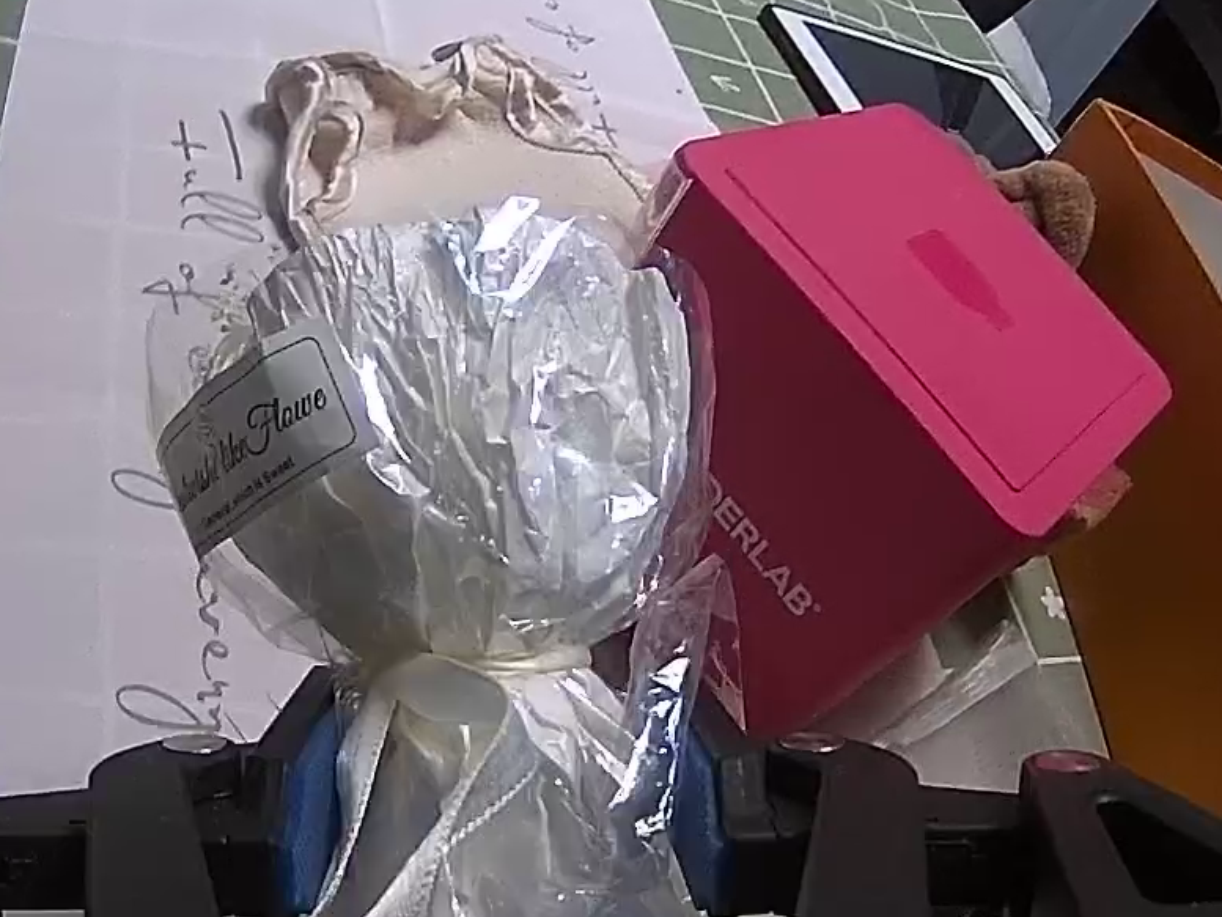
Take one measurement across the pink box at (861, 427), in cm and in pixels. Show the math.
Real span ≈ 11.2 cm
Endpoints: (673, 178), (982, 586)
Apparent span = √((982 - 673)² + (586 - 178)²) = 512 px
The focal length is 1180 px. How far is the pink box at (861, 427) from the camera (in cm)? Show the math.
Depth = focal length × real span / apparent span = 1180 × 11.2 / 512 = 25.8 cm
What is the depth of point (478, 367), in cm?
12.4
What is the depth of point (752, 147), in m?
0.27
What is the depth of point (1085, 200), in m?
0.40
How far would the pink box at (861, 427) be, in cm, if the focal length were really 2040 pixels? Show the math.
Depth = focal length × real span / apparent span = 2040 × 11.2 / 512 = 44.6 cm
